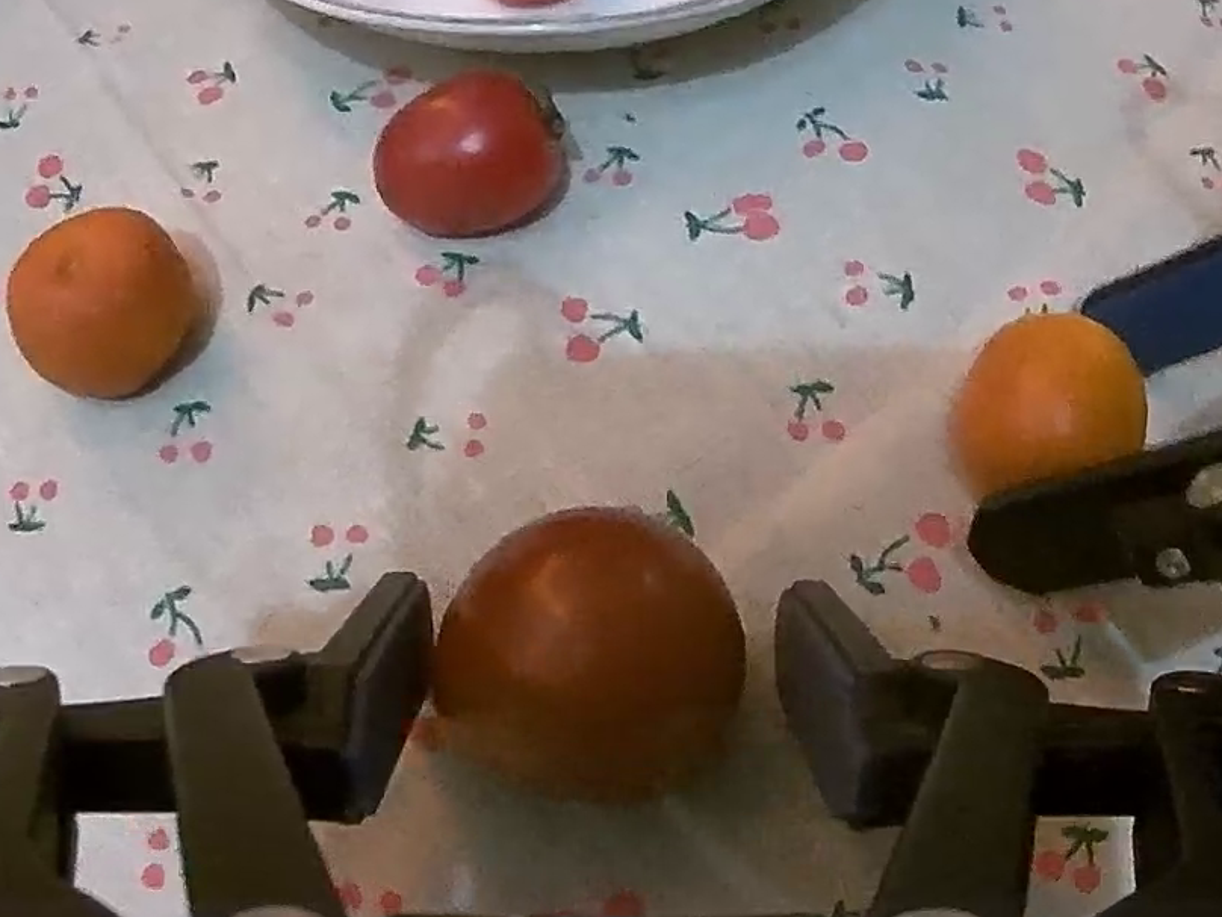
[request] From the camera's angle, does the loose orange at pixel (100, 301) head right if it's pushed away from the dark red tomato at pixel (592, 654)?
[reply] no
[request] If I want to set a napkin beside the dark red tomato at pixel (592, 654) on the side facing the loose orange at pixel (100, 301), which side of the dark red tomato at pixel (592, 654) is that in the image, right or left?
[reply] left
